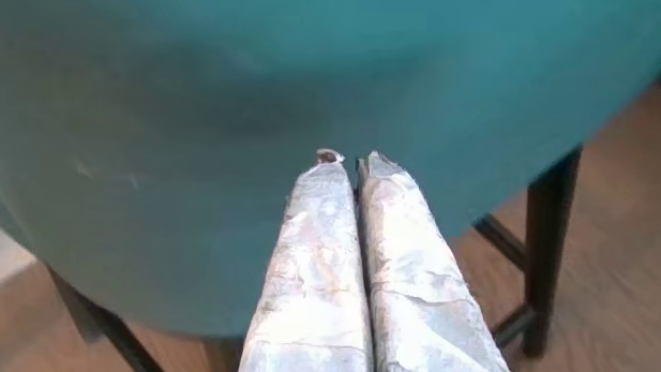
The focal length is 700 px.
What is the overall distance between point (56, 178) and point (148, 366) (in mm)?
506

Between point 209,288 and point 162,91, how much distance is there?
11.4 centimetres

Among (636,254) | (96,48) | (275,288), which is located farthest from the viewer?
(636,254)

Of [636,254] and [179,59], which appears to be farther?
[636,254]

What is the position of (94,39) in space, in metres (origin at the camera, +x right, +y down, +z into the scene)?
(-0.043, -0.026, 0.124)

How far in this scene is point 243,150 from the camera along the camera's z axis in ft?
0.53

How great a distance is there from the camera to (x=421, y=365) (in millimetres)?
85

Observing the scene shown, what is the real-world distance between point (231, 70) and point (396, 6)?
0.115 ft

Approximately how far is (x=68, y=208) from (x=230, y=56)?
3.27 inches

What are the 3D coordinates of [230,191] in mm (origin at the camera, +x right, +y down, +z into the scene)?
(-26, 1, 177)

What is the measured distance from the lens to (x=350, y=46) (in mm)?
143

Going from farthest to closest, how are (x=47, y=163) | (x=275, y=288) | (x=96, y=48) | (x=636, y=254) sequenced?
1. (x=636, y=254)
2. (x=47, y=163)
3. (x=96, y=48)
4. (x=275, y=288)

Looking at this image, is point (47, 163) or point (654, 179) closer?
point (47, 163)

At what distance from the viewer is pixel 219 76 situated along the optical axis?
136mm

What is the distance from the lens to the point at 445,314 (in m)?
0.09

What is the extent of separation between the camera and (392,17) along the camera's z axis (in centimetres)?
14.2

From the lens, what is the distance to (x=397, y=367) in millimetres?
84

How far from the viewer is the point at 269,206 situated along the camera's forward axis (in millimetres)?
188

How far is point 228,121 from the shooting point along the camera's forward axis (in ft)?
0.49

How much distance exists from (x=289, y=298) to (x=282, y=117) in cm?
6.4

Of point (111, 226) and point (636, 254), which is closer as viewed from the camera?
point (111, 226)

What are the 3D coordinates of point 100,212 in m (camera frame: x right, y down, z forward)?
(-0.064, 0.007, 0.188)

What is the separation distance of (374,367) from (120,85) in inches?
3.09
